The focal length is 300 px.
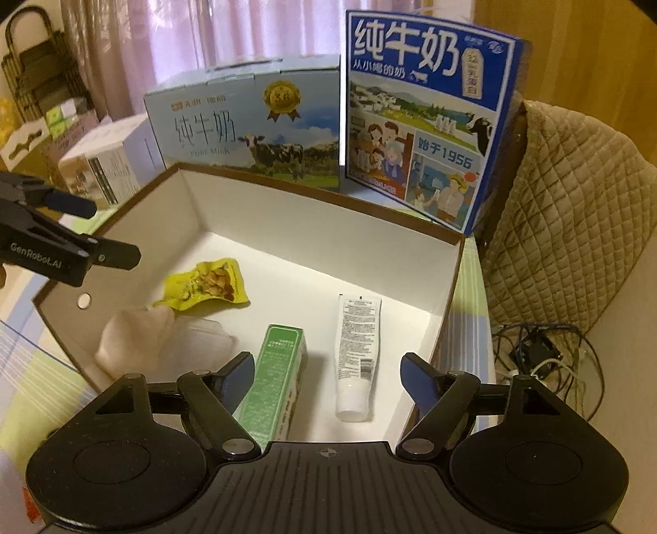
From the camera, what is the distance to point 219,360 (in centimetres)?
29.5

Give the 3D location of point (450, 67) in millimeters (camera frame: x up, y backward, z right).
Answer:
(241, -258, 135)

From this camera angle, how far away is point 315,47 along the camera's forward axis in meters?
1.007

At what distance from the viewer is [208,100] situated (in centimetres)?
33.0

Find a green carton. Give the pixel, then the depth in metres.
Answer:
[279,382], 0.225 metres

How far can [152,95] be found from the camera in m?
0.315

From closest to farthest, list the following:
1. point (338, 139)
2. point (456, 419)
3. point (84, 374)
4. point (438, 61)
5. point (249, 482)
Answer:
point (249, 482) < point (456, 419) < point (84, 374) < point (438, 61) < point (338, 139)

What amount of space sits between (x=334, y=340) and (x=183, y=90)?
0.371 meters

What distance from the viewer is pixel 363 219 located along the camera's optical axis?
27.4 cm

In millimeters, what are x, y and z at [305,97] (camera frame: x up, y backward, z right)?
(233, -332, -28)

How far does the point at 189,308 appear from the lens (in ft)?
1.110

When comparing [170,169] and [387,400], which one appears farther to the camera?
[170,169]

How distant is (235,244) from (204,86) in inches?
8.74

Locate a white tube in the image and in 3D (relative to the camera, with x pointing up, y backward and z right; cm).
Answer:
(355, 349), at (-6.2, -29.0, 2.6)

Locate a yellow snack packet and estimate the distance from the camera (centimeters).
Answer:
[205, 284], 33.8 centimeters

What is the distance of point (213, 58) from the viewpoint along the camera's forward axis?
1019 millimetres

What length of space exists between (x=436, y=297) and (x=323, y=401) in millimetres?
152

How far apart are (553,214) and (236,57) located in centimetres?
134.2

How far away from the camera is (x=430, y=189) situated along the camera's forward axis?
39.1 centimetres

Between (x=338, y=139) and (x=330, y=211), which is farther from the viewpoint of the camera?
(x=338, y=139)
